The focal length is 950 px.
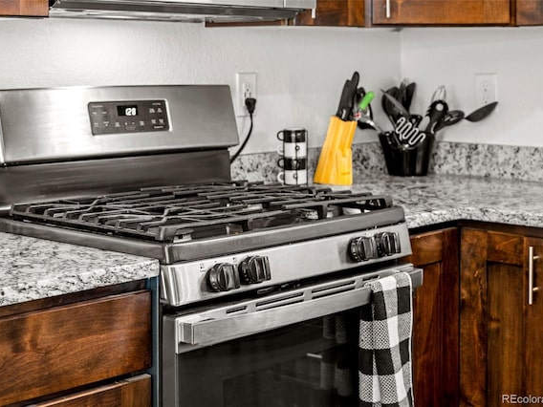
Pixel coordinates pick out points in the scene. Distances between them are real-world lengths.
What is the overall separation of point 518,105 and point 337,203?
1.07 m

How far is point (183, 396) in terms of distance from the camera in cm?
170

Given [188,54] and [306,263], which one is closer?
[306,263]

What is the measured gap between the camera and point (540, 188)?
2.68 metres

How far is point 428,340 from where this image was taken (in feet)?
7.71

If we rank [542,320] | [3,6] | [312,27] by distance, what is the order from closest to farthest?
[3,6] < [542,320] < [312,27]

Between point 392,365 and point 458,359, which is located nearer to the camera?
point 392,365

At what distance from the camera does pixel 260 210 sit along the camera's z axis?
2.03 meters

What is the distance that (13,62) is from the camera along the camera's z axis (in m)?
2.22

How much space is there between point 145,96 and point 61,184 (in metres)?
0.32

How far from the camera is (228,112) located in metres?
2.53

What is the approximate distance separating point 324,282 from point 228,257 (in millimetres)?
280

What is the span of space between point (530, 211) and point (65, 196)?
3.58 feet

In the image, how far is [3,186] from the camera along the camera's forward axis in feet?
6.95

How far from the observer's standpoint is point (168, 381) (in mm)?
1698

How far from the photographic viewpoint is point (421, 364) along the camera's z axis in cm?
233

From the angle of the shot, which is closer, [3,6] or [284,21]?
[3,6]

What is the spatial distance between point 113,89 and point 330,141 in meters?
0.78

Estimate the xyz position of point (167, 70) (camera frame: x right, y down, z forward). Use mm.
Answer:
(-279, -359, 2549)

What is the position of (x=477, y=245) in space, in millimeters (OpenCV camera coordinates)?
(508, 103, 2347)

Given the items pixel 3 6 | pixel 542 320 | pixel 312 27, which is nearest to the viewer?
pixel 3 6

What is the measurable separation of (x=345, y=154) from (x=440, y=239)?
0.56 meters

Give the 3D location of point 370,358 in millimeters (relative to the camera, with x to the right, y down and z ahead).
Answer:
(209, 328, 2007)
